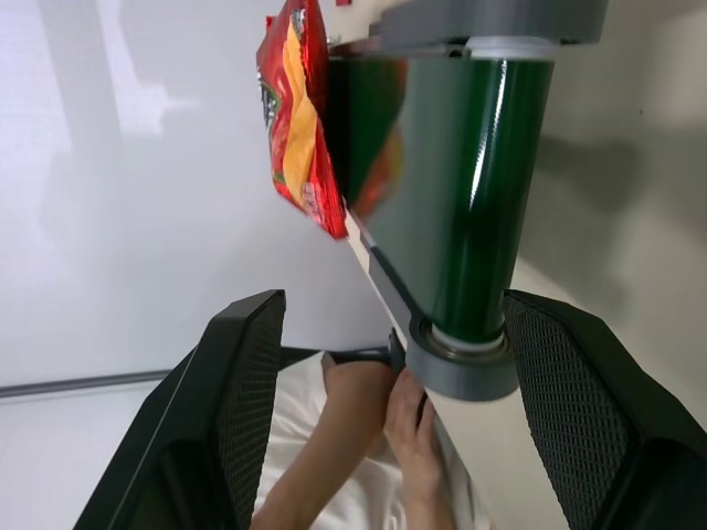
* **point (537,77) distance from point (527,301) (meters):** 0.046
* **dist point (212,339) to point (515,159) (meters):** 0.072
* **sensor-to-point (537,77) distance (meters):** 0.086
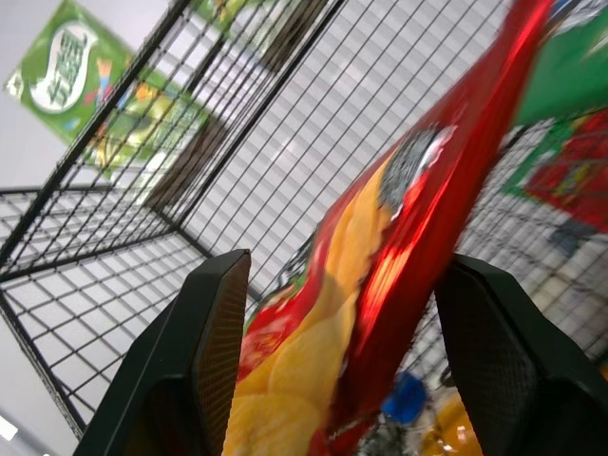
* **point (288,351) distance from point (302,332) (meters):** 0.006
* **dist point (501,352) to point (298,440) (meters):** 0.044
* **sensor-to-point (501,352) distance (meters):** 0.069
